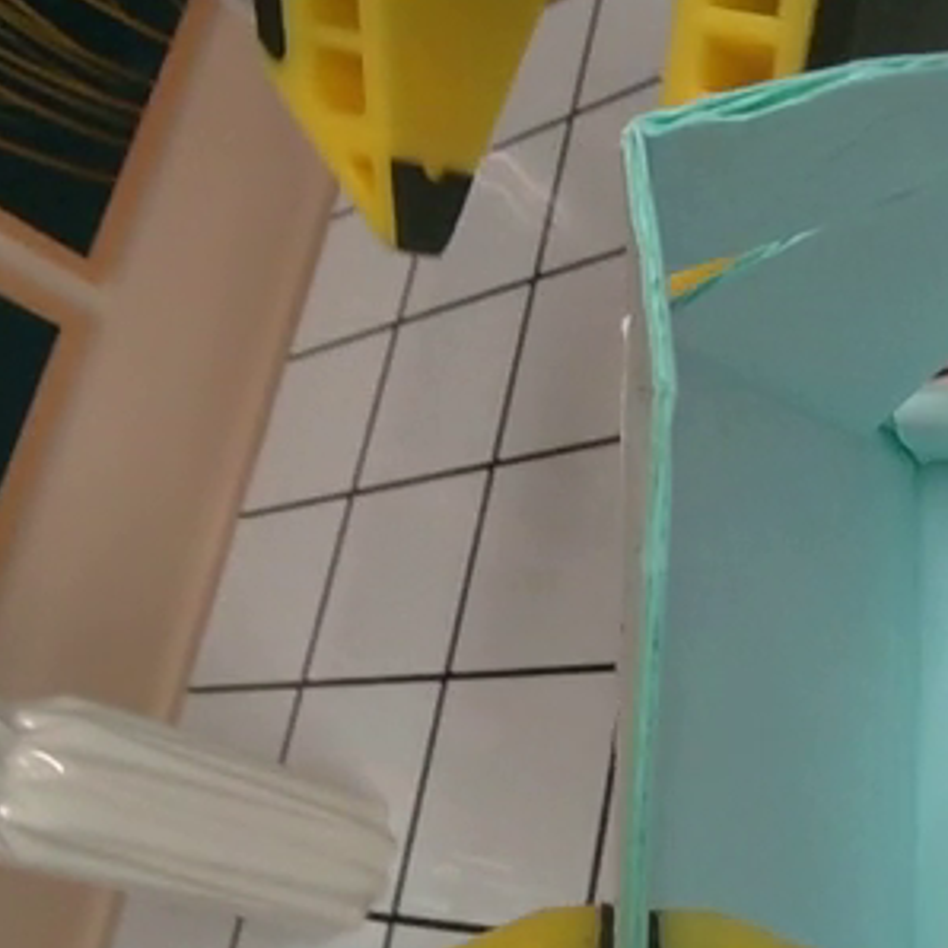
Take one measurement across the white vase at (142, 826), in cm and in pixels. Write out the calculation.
True size ≈ 5.6 cm
Endpoints: (127, 890), (167, 729)
Apparent size = √((167 - 127)² + (890 - 729)²) = 166 px
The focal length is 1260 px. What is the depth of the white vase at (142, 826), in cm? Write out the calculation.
Distance from the camera = focal length · true size / apparent size = 1260 · 5.6 / 166 = 42.5 cm
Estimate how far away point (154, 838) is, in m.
0.429
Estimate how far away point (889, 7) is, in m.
0.162
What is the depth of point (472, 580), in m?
0.547
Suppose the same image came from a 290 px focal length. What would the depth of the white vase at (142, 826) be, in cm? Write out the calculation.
Distance from the camera = focal length · true size / apparent size = 290 · 5.6 / 166 = 9.8 cm
